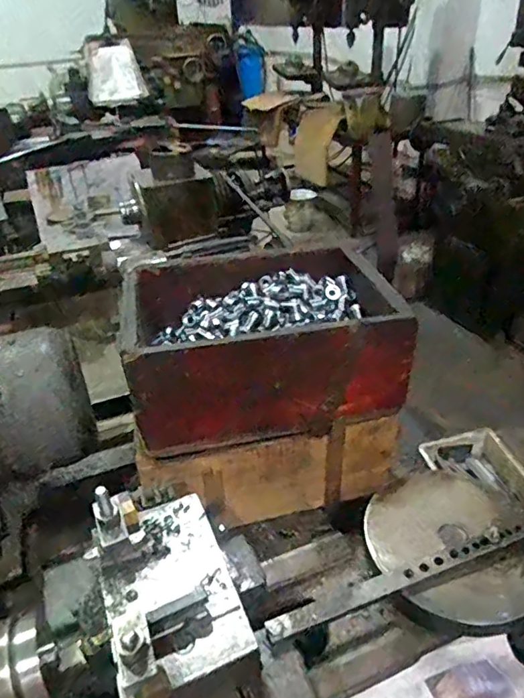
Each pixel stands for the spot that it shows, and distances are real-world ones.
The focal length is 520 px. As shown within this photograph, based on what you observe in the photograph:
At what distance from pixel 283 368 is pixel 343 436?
0.480 feet

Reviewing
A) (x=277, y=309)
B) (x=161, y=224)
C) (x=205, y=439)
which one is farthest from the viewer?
(x=161, y=224)

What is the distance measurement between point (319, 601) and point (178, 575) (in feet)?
0.565

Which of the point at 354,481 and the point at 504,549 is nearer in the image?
the point at 504,549

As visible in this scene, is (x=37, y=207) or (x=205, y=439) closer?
(x=205, y=439)

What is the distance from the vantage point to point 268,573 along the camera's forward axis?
562 mm

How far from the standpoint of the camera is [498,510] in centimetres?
58.8

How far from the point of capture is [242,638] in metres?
0.431

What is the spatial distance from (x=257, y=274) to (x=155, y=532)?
42.3 cm

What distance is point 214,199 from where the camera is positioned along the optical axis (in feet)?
4.203

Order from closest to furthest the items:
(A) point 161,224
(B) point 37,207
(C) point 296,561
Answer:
(C) point 296,561 → (A) point 161,224 → (B) point 37,207

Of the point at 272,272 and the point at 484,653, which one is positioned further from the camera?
the point at 272,272

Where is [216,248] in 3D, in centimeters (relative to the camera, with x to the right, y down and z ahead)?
(-9.4, -20.5, 105.3)

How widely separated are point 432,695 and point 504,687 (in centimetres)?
7.7

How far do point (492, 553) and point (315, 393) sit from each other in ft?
0.853

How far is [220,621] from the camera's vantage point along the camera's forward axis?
0.444 m

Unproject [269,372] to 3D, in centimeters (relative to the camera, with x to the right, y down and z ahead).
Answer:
(0.9, 2.8, 62.7)

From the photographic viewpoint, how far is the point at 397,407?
2.300 feet

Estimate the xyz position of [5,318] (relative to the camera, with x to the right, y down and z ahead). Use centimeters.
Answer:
(-69.5, -8.2, 139.4)

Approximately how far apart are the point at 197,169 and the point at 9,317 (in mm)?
642

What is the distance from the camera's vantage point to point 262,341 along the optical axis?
23.49 inches

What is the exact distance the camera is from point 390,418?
72.1 cm

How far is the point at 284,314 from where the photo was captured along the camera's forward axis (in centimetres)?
71.8
